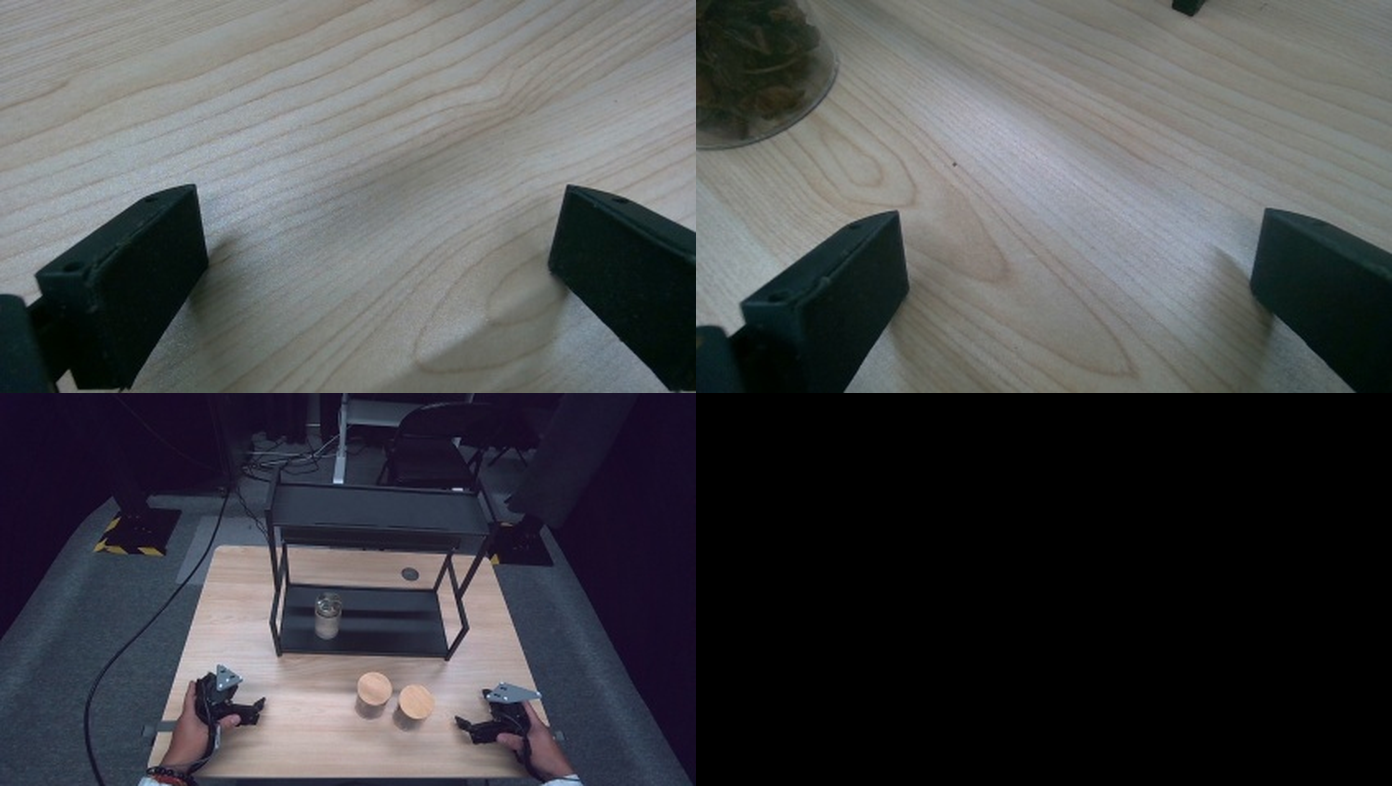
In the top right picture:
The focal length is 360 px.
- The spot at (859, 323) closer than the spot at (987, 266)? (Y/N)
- Y
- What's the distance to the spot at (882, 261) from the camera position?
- I'd say 0.071m.
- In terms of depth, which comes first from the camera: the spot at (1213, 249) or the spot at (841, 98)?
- the spot at (1213, 249)
